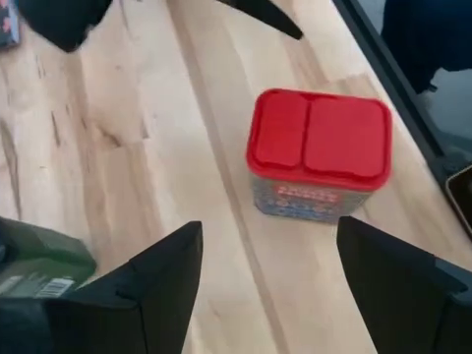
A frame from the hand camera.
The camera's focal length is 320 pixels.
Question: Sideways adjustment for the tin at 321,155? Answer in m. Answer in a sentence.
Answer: The arm's lateral step to align the jaws with the tin at 321,155 is 0.025 m right.

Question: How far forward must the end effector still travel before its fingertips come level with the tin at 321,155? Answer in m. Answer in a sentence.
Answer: For the fingertips to be even with the tin at 321,155, the arm must advance 0.041 m.

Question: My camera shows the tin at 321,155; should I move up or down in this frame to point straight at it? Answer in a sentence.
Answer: To face the tin at 321,155 head-on, the arm should shift in its camera frame up.

